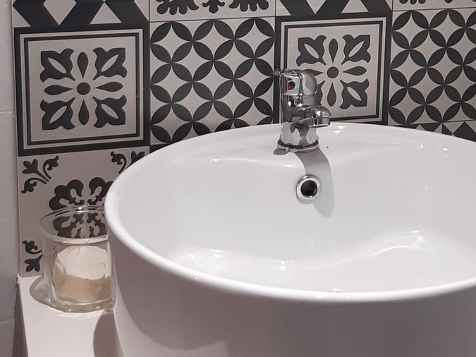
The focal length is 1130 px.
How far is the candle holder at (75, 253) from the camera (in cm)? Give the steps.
Opposite edges: (75, 206), (75, 312)
Actual size ≈ 12.0 cm
Apparent size = 312 - 206 = 106 px
Depth = focal length * actual size / apparent size = 1130 * 12.0 / 106 = 127.9 cm
